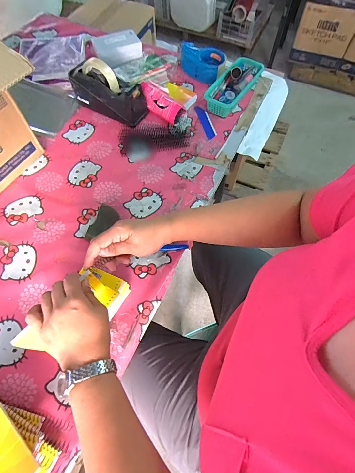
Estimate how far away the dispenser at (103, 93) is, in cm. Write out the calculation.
Edges: (72, 69), (145, 116)
Actual size ≈ 23.6 cm
Size in the image = √((145 − 72)² + (116 − 69)²) = 87 px
Focal length ≈ 260 px
Depth = focal length × actual size / size in the image = 260 × 23.6 / 87 = 70.5 cm
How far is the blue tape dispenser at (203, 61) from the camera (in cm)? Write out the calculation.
Edges: (180, 56), (224, 65)
Actual size ≈ 13.9 cm
Size in the image = √((224 − 180)² + (65 − 56)²) = 45 px
Depth = focal length × actual size / size in the image = 260 × 13.9 / 45 = 80.3 cm
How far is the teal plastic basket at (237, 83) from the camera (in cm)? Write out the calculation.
Edges: (255, 60), (209, 111)
Actual size ≈ 20.3 cm
Size in the image = √((255 − 209)² + (111 − 60)²) = 69 px
Depth = focal length × actual size / size in the image = 260 × 20.3 / 69 = 76.5 cm
